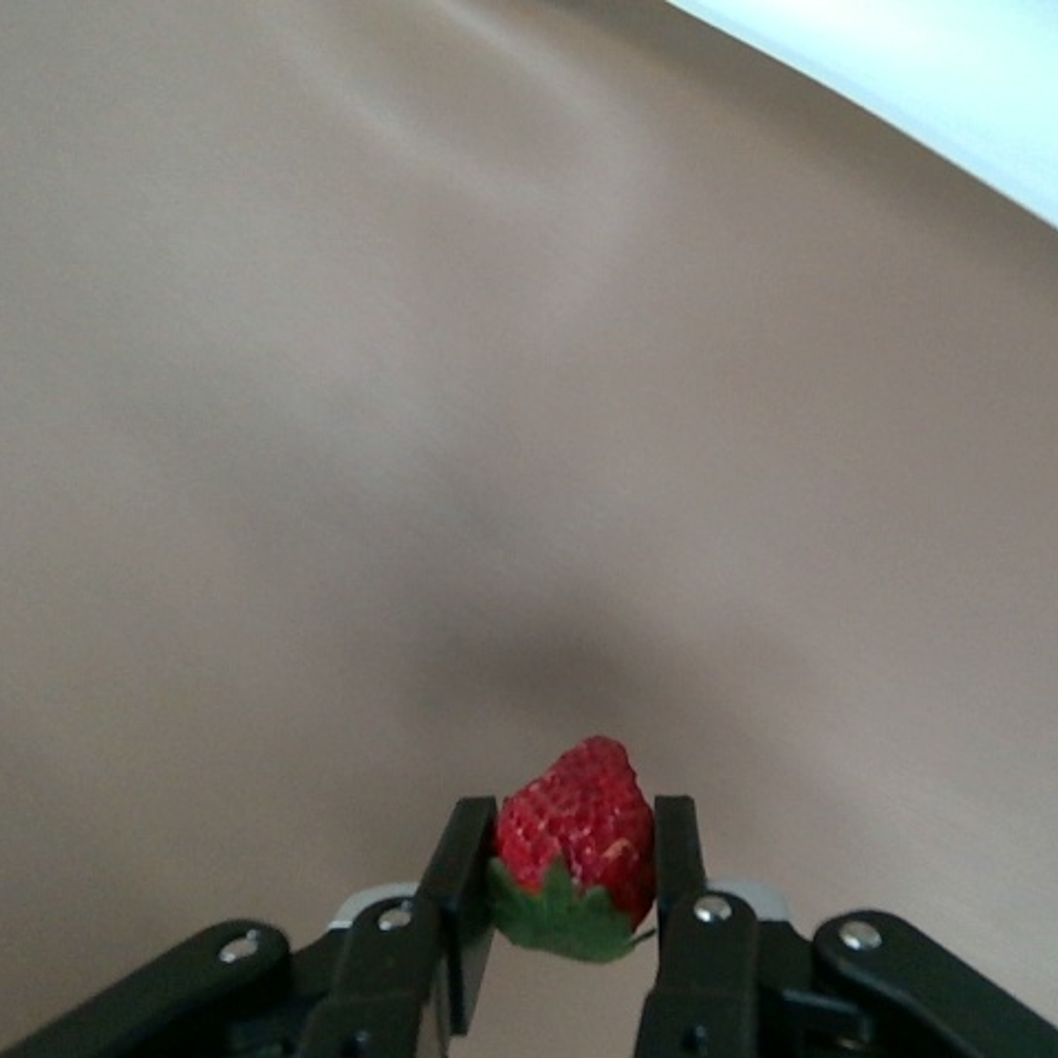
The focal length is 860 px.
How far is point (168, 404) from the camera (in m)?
0.33
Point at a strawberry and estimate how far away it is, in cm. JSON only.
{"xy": [574, 838], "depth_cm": 13.9}
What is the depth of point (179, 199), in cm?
35.0
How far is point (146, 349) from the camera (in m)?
0.33
